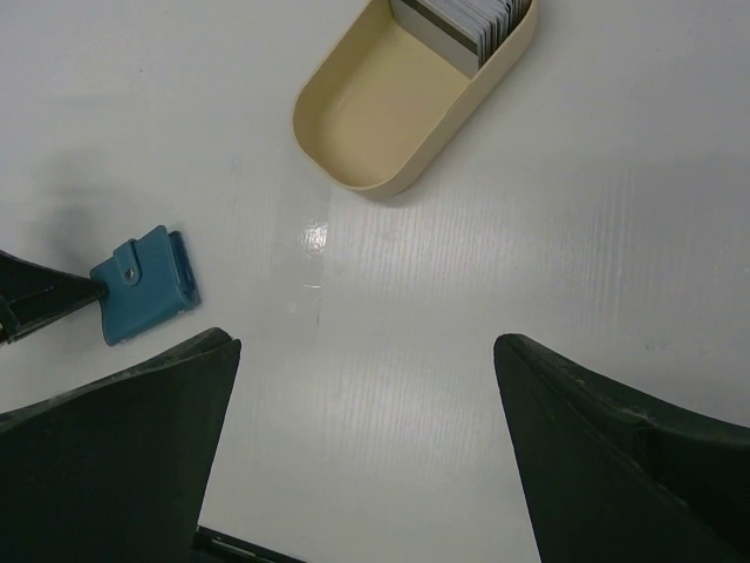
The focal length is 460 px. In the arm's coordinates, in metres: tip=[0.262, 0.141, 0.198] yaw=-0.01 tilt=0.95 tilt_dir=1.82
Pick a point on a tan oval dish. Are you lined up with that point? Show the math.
Tan oval dish: at (383, 102)
Going straight down, the gripper lands at: (458, 314)
Offset right in the picture ≈ -0.056 m
Offset up in the picture ≈ 0.161 m
Picture right, in the arm's axes = (cos(yaw), sin(yaw)) = (cos(-0.01), sin(-0.01)) = (1.000, -0.010)
Picture up, in the arm's axes = (-sin(yaw), cos(yaw)) = (0.010, 1.000)
Move = offset right × picture right + offset up × picture up = -0.056 × (1.000, -0.010) + 0.161 × (0.010, 1.000) = (-0.054, 0.162) m
New position = tip + move = (0.262, 0.141) + (-0.054, 0.162) = (0.208, 0.303) m
Distance to move = √((-0.054)² + 0.162²) = 0.171 m
Lined up (within 0.02 m)? 0.171 ≥ 0.02, so no
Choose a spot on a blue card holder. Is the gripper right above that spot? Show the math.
Blue card holder: at (149, 280)
Going straight down, the gripper lands at: (458, 314)
Offset right in the picture ≈ -0.269 m
Offset up in the picture ≈ 0.025 m
Picture right, in the arm's axes = (cos(yaw), sin(yaw)) = (cos(-0.01), sin(-0.01)) = (1.000, -0.010)
Picture up, in the arm's axes = (-sin(yaw), cos(yaw)) = (0.010, 1.000)
Move = offset right × picture right + offset up × picture up = -0.269 × (1.000, -0.010) + 0.025 × (0.010, 1.000) = (-0.269, 0.028) m
New position = tip + move = (0.262, 0.141) + (-0.269, 0.028) = (-0.007, 0.169) m
Distance to move = √((-0.269)² + 0.028²) = 0.270 m
Lined up (within 0.02 m)? 0.270 ≥ 0.02, so no
